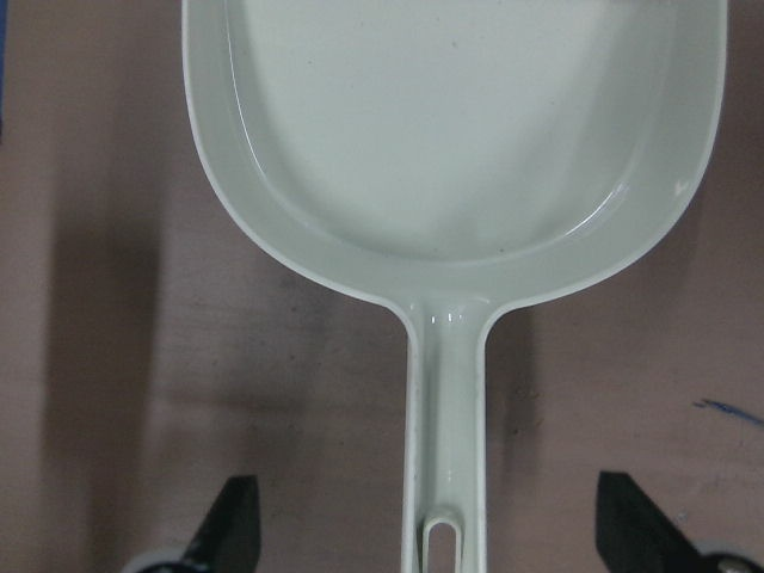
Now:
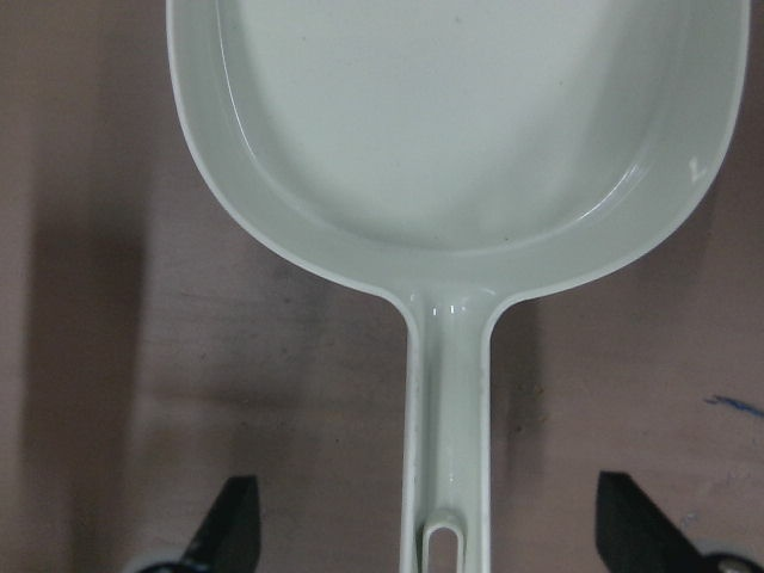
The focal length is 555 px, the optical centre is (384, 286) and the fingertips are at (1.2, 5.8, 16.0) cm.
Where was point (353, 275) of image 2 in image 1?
[357, 285]
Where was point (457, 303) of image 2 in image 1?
[454, 312]
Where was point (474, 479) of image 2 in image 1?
[471, 477]
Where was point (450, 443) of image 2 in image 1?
[448, 443]
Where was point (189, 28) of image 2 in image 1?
[203, 55]
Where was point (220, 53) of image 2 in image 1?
[231, 76]
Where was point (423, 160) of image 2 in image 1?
[422, 176]
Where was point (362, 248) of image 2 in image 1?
[364, 260]
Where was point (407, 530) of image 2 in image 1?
[408, 526]
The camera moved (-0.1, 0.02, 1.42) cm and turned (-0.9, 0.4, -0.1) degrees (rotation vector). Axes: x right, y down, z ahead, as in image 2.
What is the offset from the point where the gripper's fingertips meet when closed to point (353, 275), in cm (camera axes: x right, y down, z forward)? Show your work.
Match in image 1: (357, 285)
Lens distortion: small
Without the rotation = (357, 285) rotated by (0.9, -0.4, 0.1) degrees = (353, 276)
Shift in y = 276 - 275 = 1 px, too small to triangulate
Depth by eye ≈ 20.3 cm
Right of the camera = (x - centre x) * depth / focal length = (353 - 384) * 20.3 / 555 = -1.1 cm
Down from the camera = (y - centre y) * depth / focal length = (275 - 286) * 20.3 / 555 = -0.4 cm
From the fingertips = (right, down, depth) - fingertips = (-1.1, -0.4, 20.3) - (1.2, 5.8, 16.0) = (-2.3, -6.2, 4.3) cm
Is that point where the fingertips would close? no
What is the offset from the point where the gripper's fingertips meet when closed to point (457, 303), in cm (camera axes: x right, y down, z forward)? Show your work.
Match in image 1: (454, 312)
Lens distortion: small
Without the rotation = (454, 312) rotated by (0.9, -0.4, 0.1) degrees = (450, 303)
Shift in x = 450 - 457 = -7 px, too small to triangulate
Depth by eye ≈ 20.1 cm
Right of the camera = (x - centre x) * depth / focal length = (457 - 384) * 20.1 / 555 = 2.6 cm
Down from the camera = (y - centre y) * depth / focal length = (303 - 286) * 20.1 / 555 = 0.6 cm
From the fingertips = (right, down, depth) - fingertips = (2.6, 0.6, 20.1) - (1.2, 5.8, 16.0) = (1.4, -5.2, 4.1) cm
Is that point where the fingertips would close? no
